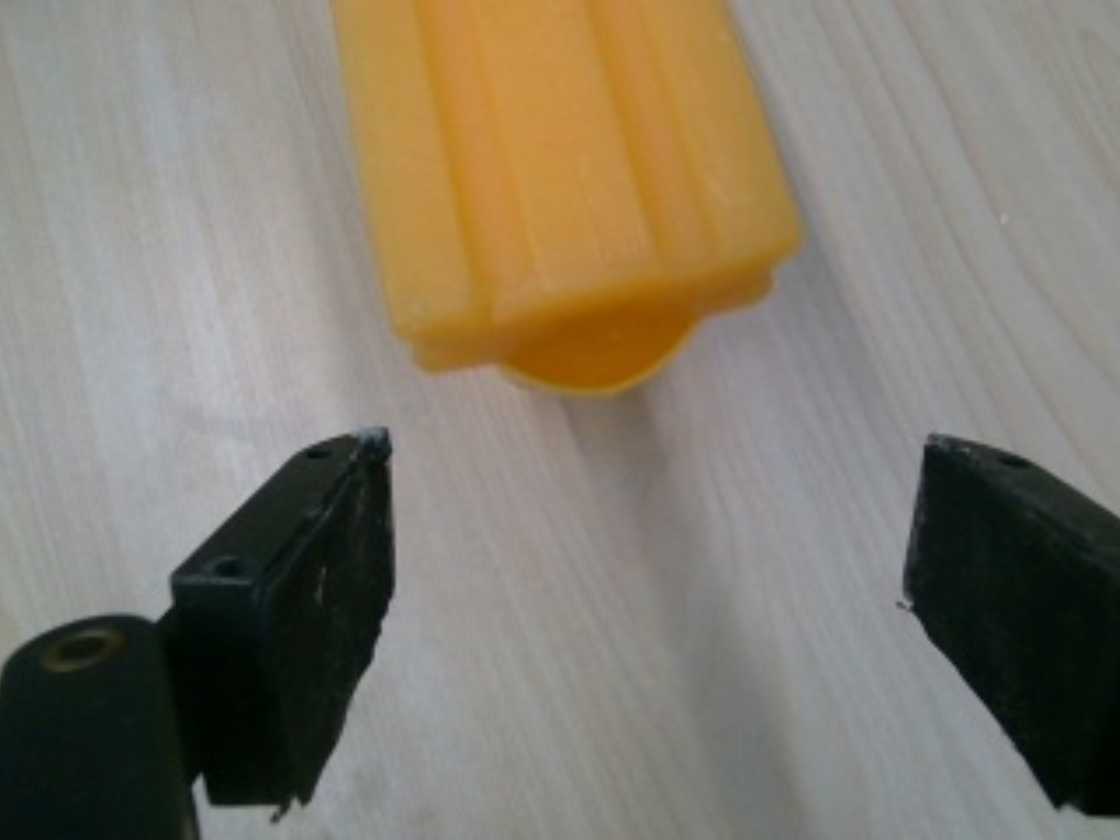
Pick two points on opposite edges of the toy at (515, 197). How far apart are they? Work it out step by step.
True span ≈ 7.6 cm
Edges: (365, 197), (792, 197)
Span in pixels = 792 − 365 = 427 px
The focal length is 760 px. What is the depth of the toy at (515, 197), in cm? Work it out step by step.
Distance = focal length × true span / span in pixels = 760 × 7.6 / 427 = 13.5 cm
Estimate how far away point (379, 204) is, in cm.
13.6
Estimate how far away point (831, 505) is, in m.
0.203
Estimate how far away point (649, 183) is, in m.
0.134
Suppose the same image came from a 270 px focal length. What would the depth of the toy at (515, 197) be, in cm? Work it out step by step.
Distance = focal length × true span / span in pixels = 270 × 7.6 / 427 = 4.8 cm
